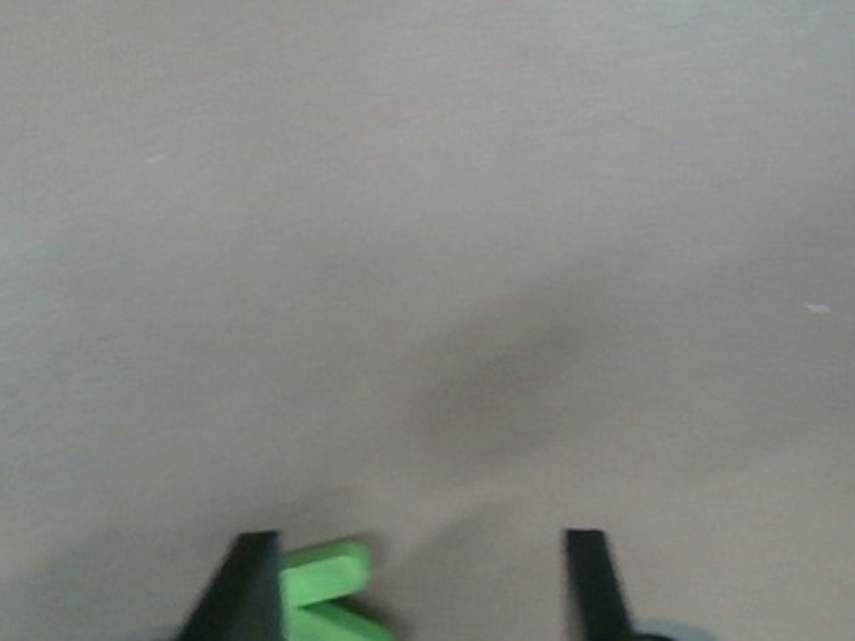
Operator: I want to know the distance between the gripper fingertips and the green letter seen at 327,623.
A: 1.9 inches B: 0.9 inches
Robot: A
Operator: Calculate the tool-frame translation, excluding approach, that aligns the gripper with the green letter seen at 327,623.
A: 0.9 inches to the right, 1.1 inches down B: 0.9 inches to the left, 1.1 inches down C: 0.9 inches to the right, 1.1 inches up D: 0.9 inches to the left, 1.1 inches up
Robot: B
